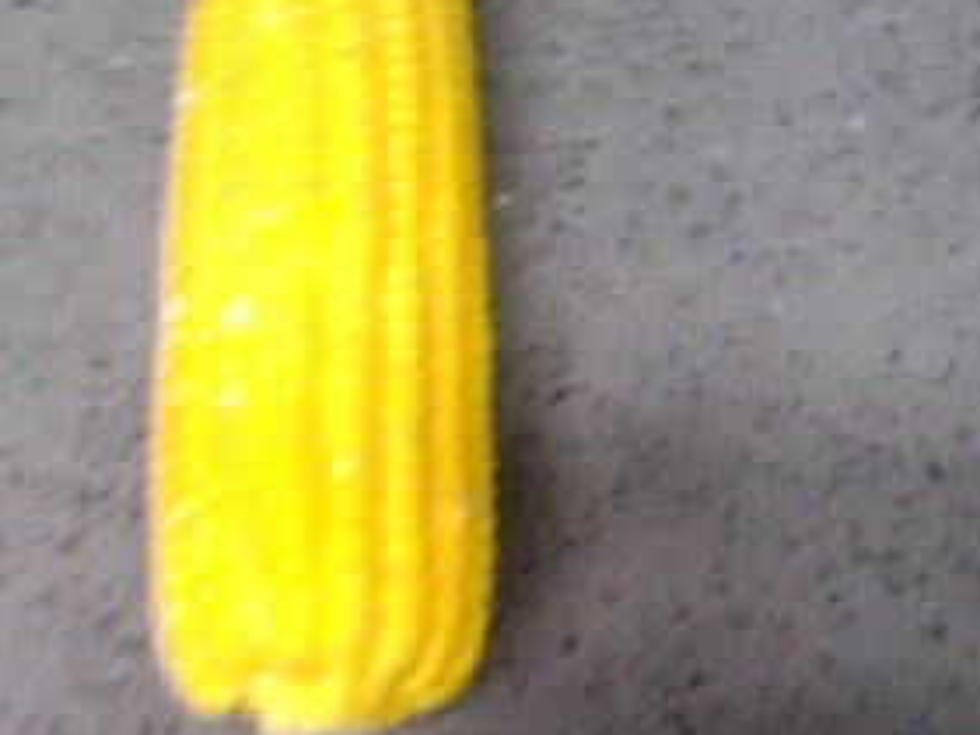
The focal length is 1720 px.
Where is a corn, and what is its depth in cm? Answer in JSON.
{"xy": [320, 379], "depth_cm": 24.9}
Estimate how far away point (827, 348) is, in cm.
29.9
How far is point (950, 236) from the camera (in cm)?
30.5
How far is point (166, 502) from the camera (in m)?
0.256
